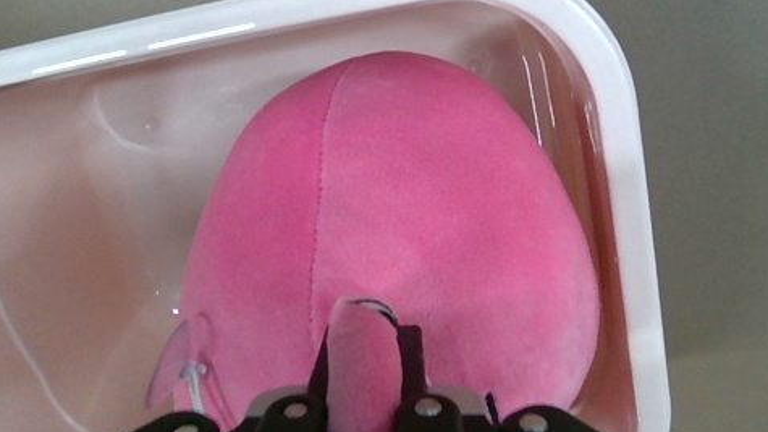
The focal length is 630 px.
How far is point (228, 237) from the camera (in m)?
0.194
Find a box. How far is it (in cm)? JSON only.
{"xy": [59, 160], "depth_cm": 36.6}
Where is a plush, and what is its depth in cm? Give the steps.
Pixel: (388, 180)
Edges: (173, 383), (558, 177)
Apparent size = √((558 − 173)² + (383 − 177)²) = 437 px
Physical size ≈ 13.2 cm
Distance from the camera = focal length × physical size ÷ apparent size = 630 × 13.2 ÷ 437 = 19.0 cm
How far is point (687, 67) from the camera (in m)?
0.336
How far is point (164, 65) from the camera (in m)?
0.372
